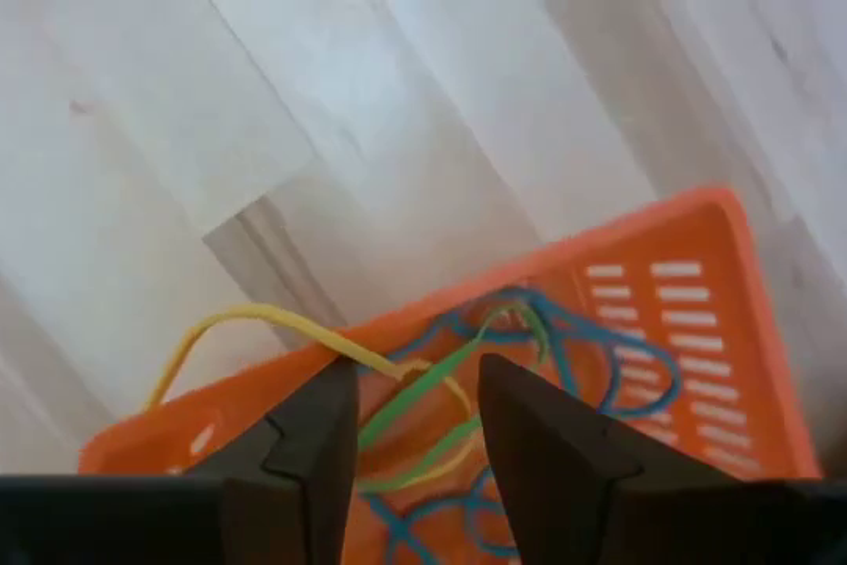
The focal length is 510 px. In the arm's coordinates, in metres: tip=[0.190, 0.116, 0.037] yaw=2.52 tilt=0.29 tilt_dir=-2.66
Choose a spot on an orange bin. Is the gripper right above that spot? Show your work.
Orange bin: pixel (727, 418)
Spot straight below the gripper: (383, 325)
Gap right in the picture ≈ 0.098 m
Gap up in the picture ≈ -0.025 m
Picture right, in the arm's axes = (cos(yaw), sin(yaw)) = (cos(2.52), sin(2.52)) = (-0.813, 0.582)
Picture up, in the arm's axes = (-sin(yaw), cos(yaw)) = (-0.582, -0.813)
Move = gap right · picture right + gap up · picture up = 0.098 · (-0.813, 0.582) + (-0.025) · (-0.582, -0.813) = (-0.065, 0.077) m
Target = tip + move = (0.190, 0.116) + (-0.065, 0.077) = (0.125, 0.193) m
Length of the move = √((-0.065)² + 0.077²) = 0.101 m
Lined up (within 0.02 m)? 0.101 ≥ 0.02, so no
